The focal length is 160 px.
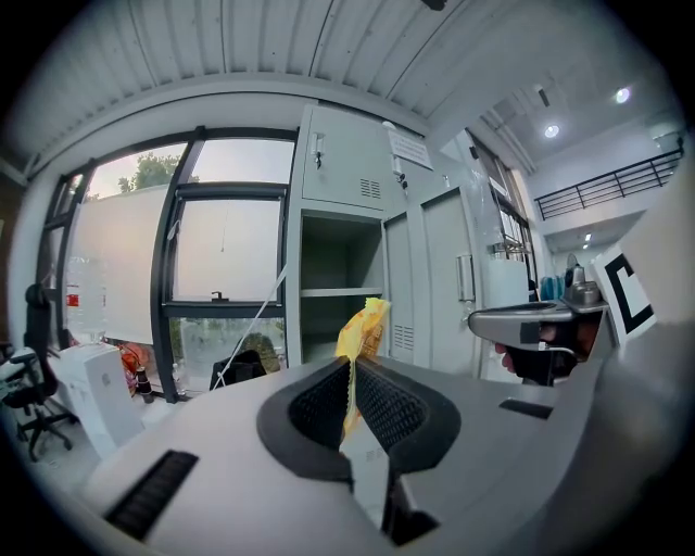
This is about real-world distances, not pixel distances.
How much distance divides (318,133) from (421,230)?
465 mm

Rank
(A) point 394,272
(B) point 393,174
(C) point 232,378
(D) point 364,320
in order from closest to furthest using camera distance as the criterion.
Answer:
1. (D) point 364,320
2. (A) point 394,272
3. (B) point 393,174
4. (C) point 232,378

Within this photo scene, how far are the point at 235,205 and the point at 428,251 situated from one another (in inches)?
48.63

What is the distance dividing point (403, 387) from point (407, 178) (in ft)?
2.179

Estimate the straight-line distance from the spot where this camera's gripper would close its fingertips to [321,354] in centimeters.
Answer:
48.6

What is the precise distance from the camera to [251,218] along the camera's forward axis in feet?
3.256

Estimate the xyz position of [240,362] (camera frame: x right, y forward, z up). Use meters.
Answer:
(-0.573, 0.714, -0.446)

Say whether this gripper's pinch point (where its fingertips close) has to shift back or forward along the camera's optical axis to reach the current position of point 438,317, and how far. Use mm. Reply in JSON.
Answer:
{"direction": "forward", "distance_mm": 218}

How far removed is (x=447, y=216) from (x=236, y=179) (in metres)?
1.415

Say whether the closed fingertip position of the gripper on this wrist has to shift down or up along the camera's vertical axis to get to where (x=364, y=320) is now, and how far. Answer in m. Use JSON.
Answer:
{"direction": "up", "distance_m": 0.021}

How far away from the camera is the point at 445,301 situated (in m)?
0.315

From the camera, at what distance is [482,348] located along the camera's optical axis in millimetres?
234

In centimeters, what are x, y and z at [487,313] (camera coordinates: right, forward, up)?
(13.6, 13.3, -3.6)

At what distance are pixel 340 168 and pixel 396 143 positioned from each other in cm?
32.7

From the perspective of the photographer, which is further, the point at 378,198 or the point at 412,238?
the point at 378,198

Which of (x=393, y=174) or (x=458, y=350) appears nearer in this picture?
(x=458, y=350)

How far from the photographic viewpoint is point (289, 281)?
370mm

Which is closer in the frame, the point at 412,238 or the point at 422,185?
the point at 412,238

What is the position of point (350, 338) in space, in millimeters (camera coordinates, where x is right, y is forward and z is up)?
(0, 113, -44)

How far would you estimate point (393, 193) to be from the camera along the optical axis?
0.505 metres

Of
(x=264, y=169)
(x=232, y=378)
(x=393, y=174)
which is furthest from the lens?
(x=264, y=169)

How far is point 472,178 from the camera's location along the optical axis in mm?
753

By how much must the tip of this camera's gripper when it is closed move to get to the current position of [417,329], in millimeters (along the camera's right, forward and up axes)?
(152, 249, -69)

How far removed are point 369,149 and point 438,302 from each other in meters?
0.554

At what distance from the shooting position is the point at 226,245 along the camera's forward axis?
0.921m

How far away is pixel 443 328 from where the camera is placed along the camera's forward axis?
313mm

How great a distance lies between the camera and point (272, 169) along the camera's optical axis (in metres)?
1.098
